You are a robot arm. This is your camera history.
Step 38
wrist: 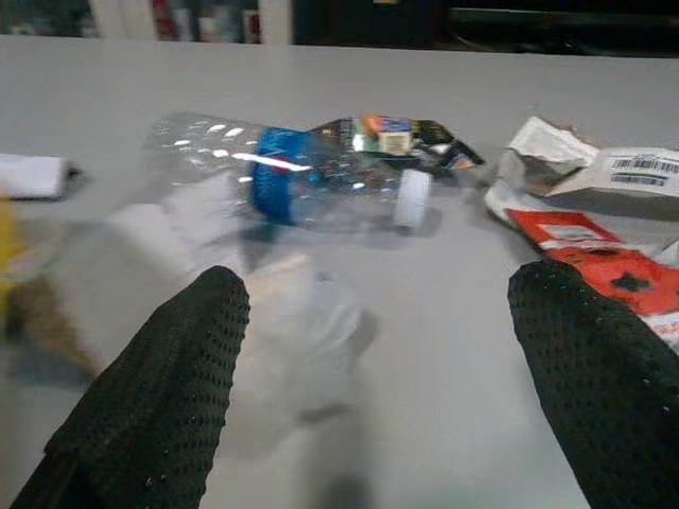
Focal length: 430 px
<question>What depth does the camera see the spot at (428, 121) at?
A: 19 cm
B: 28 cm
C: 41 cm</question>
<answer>B</answer>
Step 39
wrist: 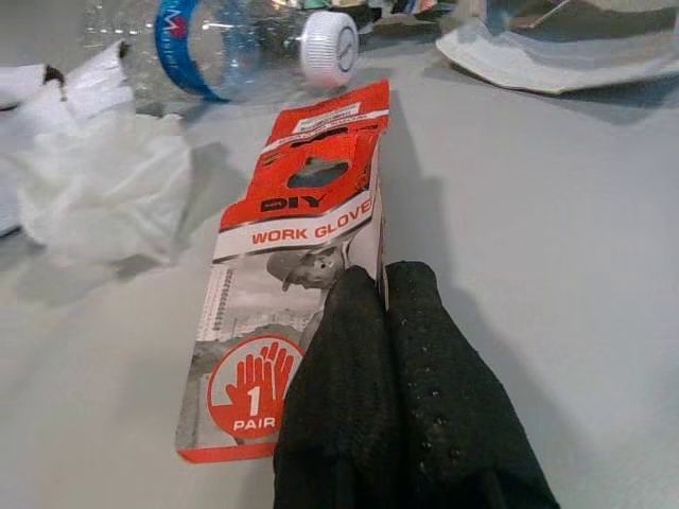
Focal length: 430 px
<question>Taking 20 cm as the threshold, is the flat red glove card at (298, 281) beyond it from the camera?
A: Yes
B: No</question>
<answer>B</answer>
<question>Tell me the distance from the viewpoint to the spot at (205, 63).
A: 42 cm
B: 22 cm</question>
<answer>B</answer>
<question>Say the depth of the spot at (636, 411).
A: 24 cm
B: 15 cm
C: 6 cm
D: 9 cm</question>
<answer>D</answer>
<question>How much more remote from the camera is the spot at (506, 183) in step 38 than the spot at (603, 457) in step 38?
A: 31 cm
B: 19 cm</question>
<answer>B</answer>
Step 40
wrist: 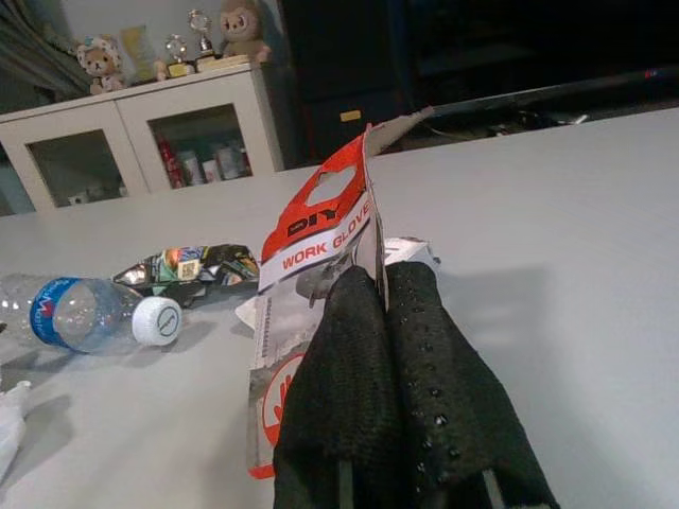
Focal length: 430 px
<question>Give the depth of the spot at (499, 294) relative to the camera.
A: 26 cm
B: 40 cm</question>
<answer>A</answer>
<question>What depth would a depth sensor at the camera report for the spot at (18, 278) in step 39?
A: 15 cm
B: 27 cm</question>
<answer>A</answer>
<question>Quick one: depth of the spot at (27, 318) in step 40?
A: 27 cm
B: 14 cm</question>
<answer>A</answer>
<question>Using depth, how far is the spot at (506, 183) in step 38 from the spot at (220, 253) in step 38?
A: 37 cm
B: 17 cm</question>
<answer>B</answer>
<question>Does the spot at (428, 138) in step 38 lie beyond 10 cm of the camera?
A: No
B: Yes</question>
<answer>B</answer>
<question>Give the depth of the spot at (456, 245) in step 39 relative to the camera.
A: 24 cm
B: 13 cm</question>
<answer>B</answer>
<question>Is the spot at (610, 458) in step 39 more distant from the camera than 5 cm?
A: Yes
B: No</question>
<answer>A</answer>
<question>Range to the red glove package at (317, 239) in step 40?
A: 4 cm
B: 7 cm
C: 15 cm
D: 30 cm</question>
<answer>C</answer>
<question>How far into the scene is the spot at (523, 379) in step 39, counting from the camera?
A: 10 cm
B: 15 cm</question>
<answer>A</answer>
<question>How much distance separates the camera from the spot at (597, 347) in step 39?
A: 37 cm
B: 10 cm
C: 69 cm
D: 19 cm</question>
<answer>B</answer>
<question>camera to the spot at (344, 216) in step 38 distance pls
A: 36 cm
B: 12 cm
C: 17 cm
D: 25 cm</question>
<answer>D</answer>
